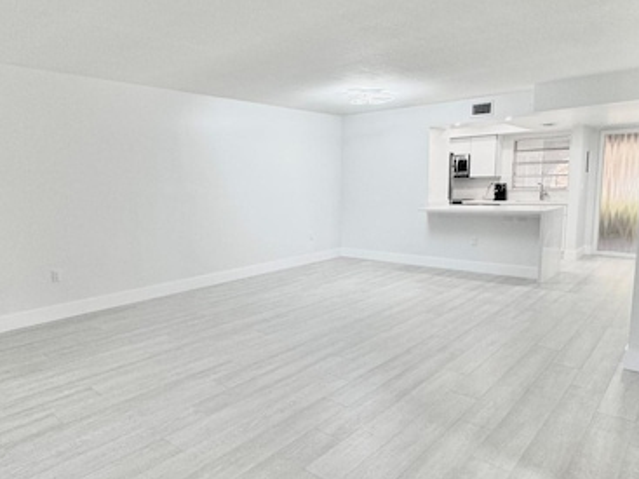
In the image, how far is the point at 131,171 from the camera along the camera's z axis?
15.9 ft

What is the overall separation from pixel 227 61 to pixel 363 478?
11.8ft

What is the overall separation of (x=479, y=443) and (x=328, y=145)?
5.94 meters

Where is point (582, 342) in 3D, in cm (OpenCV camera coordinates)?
(214, 85, 387)

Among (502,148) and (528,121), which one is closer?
(528,121)

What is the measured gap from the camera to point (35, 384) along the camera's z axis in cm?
283

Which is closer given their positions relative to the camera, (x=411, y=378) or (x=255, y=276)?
(x=411, y=378)

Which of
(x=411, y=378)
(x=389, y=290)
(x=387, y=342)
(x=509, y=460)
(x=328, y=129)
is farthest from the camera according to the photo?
(x=328, y=129)

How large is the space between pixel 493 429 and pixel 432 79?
3.85 meters

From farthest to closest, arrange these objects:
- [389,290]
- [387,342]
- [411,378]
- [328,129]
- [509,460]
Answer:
[328,129] > [389,290] > [387,342] > [411,378] > [509,460]

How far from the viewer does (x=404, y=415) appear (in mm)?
2586

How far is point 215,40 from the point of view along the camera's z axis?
3459 millimetres

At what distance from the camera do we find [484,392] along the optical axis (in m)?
2.91

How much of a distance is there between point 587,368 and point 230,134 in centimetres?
472

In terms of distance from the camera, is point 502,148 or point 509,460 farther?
point 502,148

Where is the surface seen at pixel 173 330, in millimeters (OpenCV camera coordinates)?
(-1388, 849, 4012)

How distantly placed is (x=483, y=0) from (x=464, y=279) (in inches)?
157

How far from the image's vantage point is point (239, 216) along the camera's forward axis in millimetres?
6226

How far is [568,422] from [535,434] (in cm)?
27

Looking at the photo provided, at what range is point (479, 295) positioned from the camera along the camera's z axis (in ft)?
17.7

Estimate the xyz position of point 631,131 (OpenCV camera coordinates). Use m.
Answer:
(5.16, -1.80, 8.02)

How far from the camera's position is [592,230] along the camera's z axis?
8.45 m

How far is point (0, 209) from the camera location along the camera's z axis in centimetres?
385
